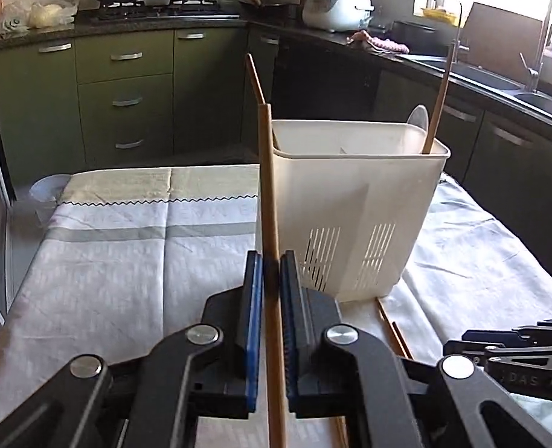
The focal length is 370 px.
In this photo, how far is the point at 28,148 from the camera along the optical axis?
4.651 ft

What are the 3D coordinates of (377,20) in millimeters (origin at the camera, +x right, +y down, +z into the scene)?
(513, -986, 1588)

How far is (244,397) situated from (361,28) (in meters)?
1.764

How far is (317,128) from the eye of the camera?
0.289 metres

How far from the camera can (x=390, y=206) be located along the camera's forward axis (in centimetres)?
27.7

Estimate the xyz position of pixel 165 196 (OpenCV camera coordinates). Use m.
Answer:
(-0.142, -0.033, 0.461)

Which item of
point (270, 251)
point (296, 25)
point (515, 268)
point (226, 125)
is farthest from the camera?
point (226, 125)

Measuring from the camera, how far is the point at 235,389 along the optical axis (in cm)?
7.3

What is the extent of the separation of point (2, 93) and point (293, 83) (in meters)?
1.294

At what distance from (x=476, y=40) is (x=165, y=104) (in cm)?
145.9

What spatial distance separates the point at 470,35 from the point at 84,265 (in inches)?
61.83

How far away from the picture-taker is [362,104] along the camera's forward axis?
1232mm

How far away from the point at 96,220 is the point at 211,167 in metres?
0.192

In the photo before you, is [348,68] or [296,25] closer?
[348,68]

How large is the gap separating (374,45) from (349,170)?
109.4 cm

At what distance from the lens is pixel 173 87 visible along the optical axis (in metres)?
1.666

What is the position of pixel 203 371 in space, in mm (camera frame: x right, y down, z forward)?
(-16, 33, 77)

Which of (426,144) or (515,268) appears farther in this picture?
(515,268)

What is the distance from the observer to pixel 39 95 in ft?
4.311

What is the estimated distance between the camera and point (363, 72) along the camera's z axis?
3.879 feet

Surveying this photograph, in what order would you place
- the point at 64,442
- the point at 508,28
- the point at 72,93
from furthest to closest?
the point at 72,93, the point at 508,28, the point at 64,442

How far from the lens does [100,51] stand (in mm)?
1365

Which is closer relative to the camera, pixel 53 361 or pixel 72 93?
pixel 53 361
